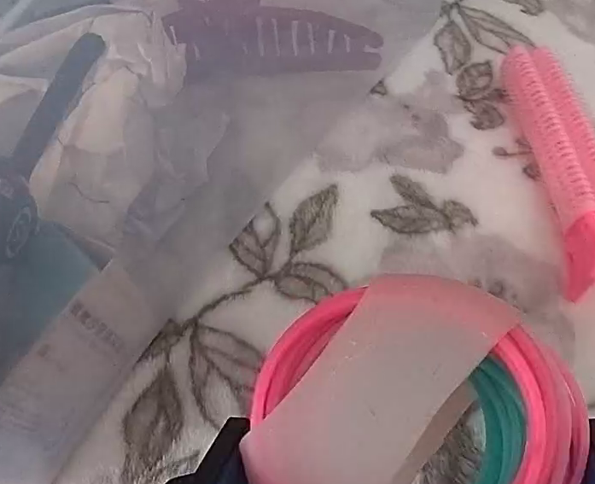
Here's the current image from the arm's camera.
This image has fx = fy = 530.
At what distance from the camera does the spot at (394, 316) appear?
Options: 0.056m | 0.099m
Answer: 0.099m
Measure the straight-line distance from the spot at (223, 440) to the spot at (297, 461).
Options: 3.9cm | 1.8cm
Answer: 1.8cm
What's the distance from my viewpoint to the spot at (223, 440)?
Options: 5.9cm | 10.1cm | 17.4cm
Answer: 10.1cm
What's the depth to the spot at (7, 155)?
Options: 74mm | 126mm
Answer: 74mm
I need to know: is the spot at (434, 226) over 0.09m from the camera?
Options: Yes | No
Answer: Yes
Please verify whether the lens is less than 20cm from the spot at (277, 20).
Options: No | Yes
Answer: Yes
